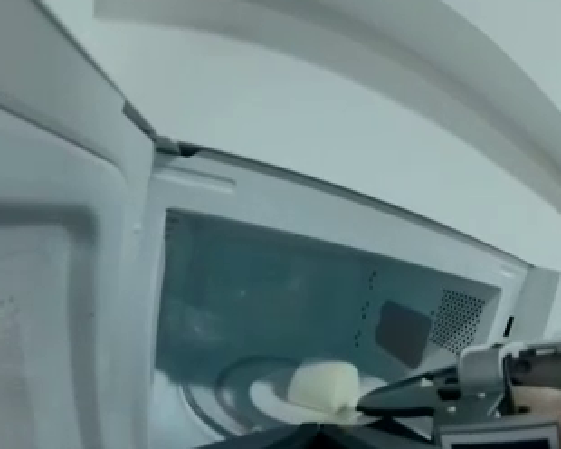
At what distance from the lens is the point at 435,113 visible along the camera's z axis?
22.86 inches

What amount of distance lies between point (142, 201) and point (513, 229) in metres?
0.904

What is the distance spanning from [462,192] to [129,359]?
72.0cm

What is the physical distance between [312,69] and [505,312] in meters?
0.520

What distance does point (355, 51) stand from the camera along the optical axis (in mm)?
539

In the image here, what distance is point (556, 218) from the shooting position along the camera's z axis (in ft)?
2.327

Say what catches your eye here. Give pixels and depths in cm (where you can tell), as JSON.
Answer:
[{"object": "white plate", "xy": [266, 406], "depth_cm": 23.5}, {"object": "food", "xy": [324, 388]}]

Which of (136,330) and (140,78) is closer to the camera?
(136,330)

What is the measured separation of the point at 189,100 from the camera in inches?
18.53

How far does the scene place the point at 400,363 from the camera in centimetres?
30.1

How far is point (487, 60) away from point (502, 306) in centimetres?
59.3

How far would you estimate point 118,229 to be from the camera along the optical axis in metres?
0.101

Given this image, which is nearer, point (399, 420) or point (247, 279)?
point (399, 420)

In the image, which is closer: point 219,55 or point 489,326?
point 489,326

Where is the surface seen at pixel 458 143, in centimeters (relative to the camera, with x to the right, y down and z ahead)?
(42.4, -21.8, 59.5)

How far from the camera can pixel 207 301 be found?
0.387 meters

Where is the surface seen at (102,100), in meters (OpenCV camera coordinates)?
(-0.053, -0.039, 0.077)

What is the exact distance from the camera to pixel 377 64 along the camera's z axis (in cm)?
55.0
